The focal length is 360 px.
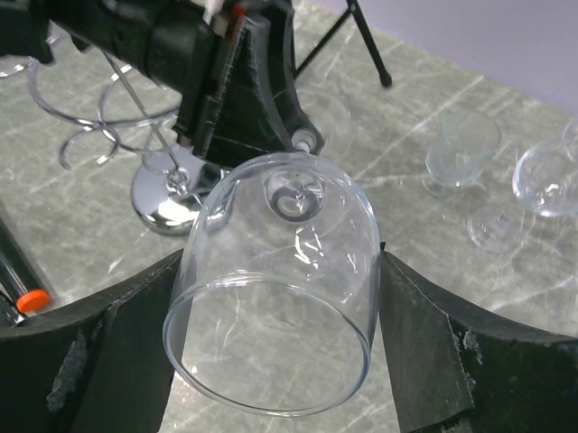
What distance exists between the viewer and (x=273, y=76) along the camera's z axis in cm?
25.7

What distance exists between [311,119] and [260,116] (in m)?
0.361

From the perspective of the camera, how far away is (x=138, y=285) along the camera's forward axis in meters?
0.101

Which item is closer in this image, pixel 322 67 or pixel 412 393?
pixel 412 393

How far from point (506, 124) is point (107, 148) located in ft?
2.066

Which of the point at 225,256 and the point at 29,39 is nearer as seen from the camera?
the point at 225,256

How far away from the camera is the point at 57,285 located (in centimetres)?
47.6

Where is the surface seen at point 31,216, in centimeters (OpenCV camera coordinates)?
(-39.2, 0.2, 52.1)

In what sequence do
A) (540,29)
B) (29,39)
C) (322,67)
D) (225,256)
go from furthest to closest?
(322,67) > (540,29) > (29,39) > (225,256)

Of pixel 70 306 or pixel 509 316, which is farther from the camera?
pixel 509 316

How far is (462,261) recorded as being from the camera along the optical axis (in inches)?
18.35

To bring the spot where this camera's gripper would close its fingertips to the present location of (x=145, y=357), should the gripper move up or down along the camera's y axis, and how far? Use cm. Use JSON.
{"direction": "down", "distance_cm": 2.2}

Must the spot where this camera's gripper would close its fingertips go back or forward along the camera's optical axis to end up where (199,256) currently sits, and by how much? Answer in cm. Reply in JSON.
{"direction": "back", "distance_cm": 1.9}

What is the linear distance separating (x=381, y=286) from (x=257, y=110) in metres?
0.139

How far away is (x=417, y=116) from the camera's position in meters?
0.562

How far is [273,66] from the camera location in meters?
0.253

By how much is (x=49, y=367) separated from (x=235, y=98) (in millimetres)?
183

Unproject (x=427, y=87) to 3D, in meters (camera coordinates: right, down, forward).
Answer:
(0.219, -0.212, 0.586)

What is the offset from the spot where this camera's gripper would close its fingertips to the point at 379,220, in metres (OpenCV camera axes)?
(0.122, -0.010, 0.344)

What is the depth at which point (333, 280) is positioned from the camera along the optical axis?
0.131 m

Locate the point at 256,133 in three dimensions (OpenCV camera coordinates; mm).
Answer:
(-26, -53, 232)

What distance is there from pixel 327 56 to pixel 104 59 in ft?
1.338

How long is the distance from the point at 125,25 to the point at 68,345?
220 millimetres

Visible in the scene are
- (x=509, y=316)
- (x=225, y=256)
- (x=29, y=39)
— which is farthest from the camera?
(x=509, y=316)

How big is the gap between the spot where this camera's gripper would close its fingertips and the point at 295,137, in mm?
152

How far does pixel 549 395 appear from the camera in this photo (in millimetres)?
49

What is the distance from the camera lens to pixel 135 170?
1.792 feet
